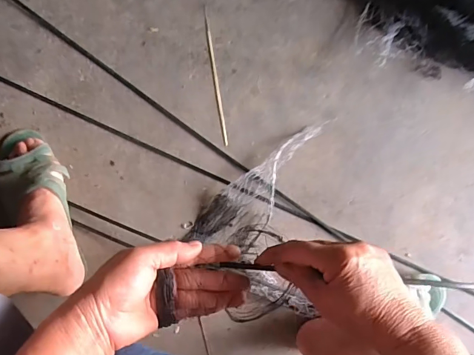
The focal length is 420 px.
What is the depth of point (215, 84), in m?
0.604
